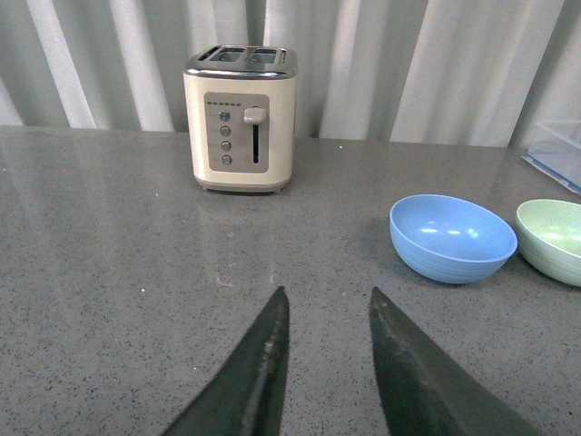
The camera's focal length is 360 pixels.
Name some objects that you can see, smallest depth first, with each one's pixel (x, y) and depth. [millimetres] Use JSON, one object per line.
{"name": "blue bowl", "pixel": [446, 239], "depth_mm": 447}
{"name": "cream toaster", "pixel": [241, 99], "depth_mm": 454}
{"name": "light green bowl", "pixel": [548, 232], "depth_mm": 464}
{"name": "clear plastic container", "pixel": [555, 149], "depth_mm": 652}

